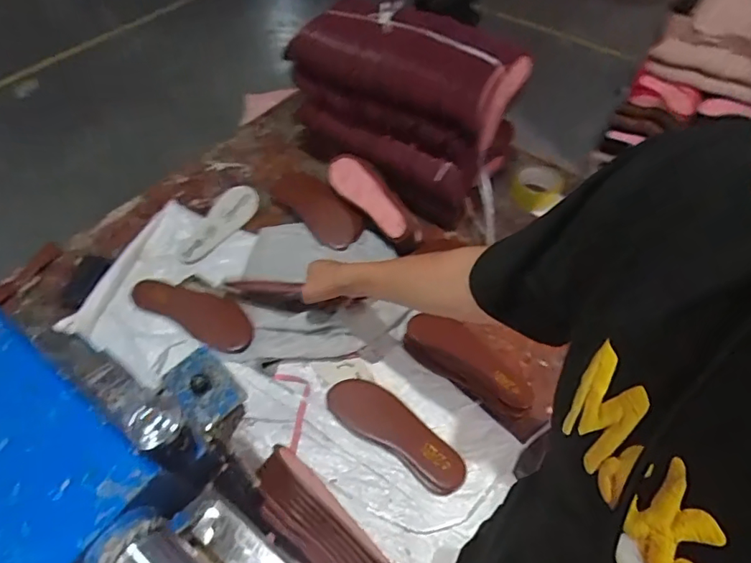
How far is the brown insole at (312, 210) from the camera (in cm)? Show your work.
Opposite edges: (282, 174), (354, 241)
Real size ≈ 19.7 cm
Apparent size = √((354 − 282)² + (241 − 174)²) = 98 px
Focal length ≈ 510 px
Depth = focal length × real size ÷ apparent size = 510 × 19.7 ÷ 98 = 102.5 cm
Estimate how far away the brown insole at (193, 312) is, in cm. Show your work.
Opposite edges: (138, 282), (250, 344)
Real size ≈ 21.7 cm
Apparent size = √((250 − 138)² + (344 − 282)²) = 128 px
Depth = focal length × real size ÷ apparent size = 510 × 21.7 ÷ 128 = 86.5 cm
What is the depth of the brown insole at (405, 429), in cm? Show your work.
Opposite edges: (333, 385), (464, 480)
Real size ≈ 23.7 cm
Apparent size = √((464 − 333)² + (480 − 385)²) = 162 px
Depth = focal length × real size ÷ apparent size = 510 × 23.7 ÷ 162 = 74.6 cm
